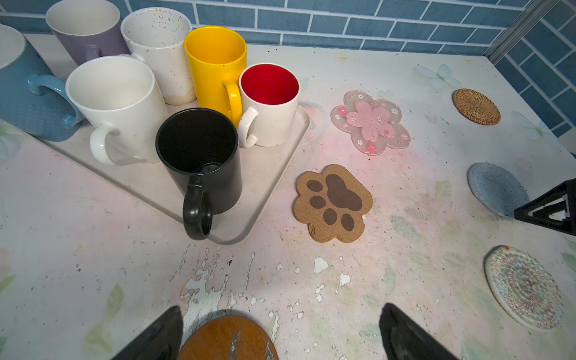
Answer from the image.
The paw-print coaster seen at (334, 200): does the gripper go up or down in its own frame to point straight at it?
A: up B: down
B
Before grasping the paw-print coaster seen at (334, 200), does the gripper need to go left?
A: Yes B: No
B
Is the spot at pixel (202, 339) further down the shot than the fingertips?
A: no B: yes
B
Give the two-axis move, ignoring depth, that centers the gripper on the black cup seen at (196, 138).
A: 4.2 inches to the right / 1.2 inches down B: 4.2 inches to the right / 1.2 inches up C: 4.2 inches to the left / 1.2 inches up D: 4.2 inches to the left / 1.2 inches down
C
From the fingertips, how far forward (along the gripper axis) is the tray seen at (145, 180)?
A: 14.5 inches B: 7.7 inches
B
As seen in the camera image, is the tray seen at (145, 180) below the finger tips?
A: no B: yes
A
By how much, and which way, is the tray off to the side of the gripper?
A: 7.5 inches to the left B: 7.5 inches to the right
A
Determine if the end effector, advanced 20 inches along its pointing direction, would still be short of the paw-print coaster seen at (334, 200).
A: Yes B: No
B
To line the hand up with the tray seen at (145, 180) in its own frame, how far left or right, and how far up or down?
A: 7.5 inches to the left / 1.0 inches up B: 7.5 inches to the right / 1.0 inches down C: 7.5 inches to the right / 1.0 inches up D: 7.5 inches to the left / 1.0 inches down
D
